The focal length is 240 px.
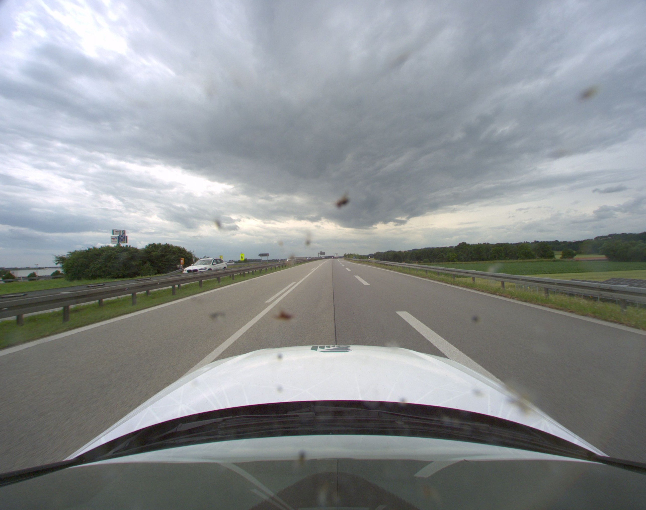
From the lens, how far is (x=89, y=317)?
20.6ft

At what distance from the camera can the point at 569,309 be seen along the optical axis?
6.27m

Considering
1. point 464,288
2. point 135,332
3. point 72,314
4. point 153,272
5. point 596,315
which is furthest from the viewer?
point 153,272

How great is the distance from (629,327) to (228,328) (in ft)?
26.6

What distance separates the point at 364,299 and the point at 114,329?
21.7 ft

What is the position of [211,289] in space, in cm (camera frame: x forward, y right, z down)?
(1125, -541, 167)

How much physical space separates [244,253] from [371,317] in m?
69.3

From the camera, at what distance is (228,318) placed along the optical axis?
19.2 ft

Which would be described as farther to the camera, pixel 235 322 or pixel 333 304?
pixel 333 304

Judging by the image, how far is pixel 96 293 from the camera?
6310mm

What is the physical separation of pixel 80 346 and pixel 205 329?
6.31 ft

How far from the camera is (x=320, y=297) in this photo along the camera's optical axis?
29.0 feet

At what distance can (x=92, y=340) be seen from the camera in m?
4.50

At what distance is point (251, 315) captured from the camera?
6.27 meters

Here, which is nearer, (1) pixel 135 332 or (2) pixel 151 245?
(1) pixel 135 332

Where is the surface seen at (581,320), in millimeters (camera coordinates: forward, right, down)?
(5271, 5528, 1451)

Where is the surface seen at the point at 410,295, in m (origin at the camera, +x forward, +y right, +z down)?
(8.87, 3.06, 1.53)

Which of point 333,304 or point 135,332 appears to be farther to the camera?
point 333,304

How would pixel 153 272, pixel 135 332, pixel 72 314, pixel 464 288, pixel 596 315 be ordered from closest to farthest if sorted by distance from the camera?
pixel 135 332 → pixel 596 315 → pixel 72 314 → pixel 464 288 → pixel 153 272

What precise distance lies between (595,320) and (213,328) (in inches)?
327

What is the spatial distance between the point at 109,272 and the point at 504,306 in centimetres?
4912

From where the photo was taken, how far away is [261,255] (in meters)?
76.8

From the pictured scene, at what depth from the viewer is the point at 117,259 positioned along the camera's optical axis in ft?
123
